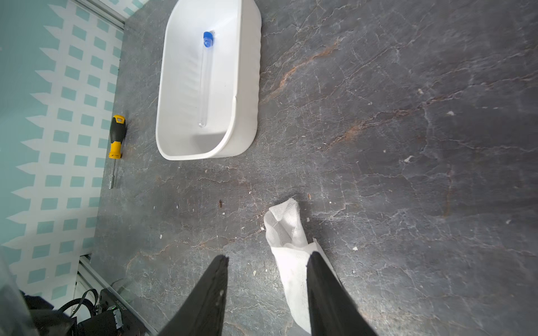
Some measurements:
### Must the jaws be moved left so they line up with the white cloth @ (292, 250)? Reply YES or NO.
NO

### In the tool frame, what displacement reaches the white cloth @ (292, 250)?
2.6 cm to the right, then 6.8 cm down, then 6.9 cm forward

